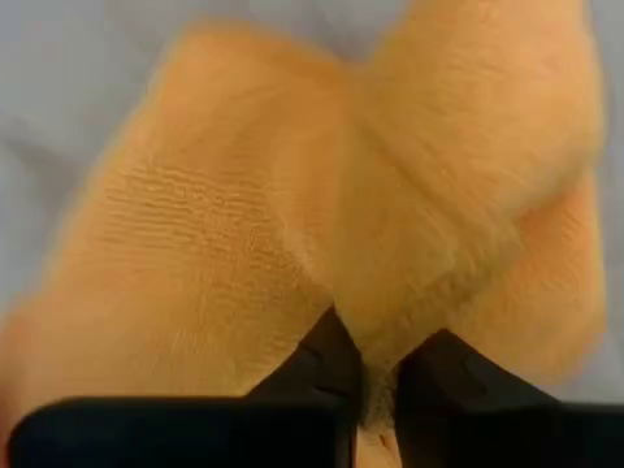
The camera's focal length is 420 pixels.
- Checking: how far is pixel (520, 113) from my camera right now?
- Seen from the camera, pixel (520, 113) lies at a depth of 92 millimetres.
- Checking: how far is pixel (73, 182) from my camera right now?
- Seen from the camera, pixel (73, 182) lies at a depth of 112 millimetres.
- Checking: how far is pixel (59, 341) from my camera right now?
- Seen from the camera, pixel (59, 341) lies at a depth of 121 millimetres.
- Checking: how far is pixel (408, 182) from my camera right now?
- Seen from the camera, pixel (408, 182) lies at a depth of 93 millimetres.
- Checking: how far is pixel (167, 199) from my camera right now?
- Seen from the camera, pixel (167, 199) lies at a depth of 109 millimetres.
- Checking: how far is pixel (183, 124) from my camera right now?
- Seen from the camera, pixel (183, 124) lies at a depth of 105 millimetres.
